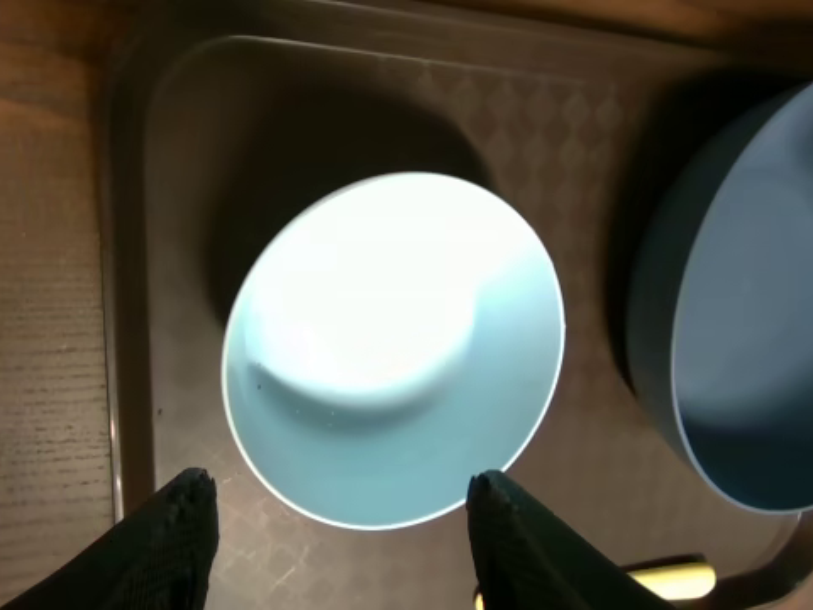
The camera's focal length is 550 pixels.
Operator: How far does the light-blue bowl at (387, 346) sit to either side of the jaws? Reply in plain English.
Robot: 1.9 cm right or so.
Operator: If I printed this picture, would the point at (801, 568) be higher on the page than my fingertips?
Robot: No.
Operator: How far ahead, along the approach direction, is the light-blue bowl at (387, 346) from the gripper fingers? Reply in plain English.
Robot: The light-blue bowl at (387, 346): 12.4 cm.
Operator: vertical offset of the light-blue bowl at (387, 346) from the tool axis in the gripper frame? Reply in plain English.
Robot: Shift 4.2 cm down.
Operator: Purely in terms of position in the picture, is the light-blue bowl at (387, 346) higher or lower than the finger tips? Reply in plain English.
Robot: In the picture, the light-blue bowl at (387, 346) appears higher than the finger tips.
